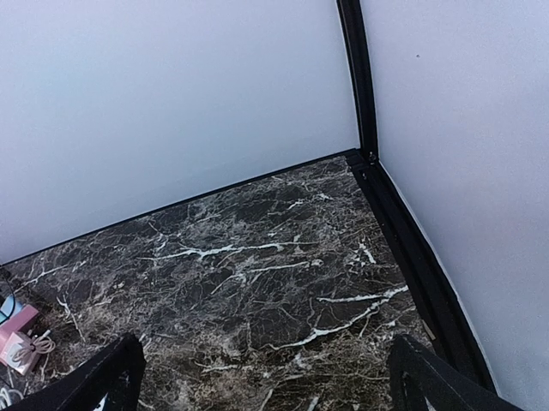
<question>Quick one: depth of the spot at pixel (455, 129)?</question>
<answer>25.5 centimeters</answer>
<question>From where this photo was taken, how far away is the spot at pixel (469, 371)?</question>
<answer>23.6 centimeters</answer>
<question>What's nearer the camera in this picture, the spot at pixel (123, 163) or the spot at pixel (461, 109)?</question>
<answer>the spot at pixel (461, 109)</answer>
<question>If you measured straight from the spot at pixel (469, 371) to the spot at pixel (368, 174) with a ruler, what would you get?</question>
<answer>35.9 centimeters</answer>
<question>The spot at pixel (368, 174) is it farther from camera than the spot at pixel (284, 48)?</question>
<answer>yes</answer>
